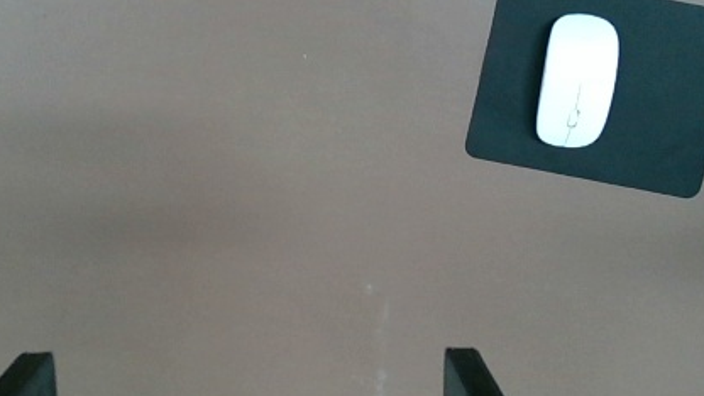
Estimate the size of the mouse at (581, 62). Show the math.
Real size ~ 11.3 cm
Endpoints: (567, 148), (589, 15)
Size in pixels = sqrt((589 - 567)**2 + (148 - 15)**2) = 135 px
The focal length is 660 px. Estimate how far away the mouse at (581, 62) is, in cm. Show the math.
Distance = focal length * real size / size in pixels = 660 * 11.3 / 135 = 55.2 cm
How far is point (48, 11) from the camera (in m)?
0.581
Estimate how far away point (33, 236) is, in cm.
61.2
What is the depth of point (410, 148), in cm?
57.9
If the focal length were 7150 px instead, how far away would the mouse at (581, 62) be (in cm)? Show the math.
Distance = focal length * real size / size in pixels = 7150 * 11.3 / 135 = 598.5 cm
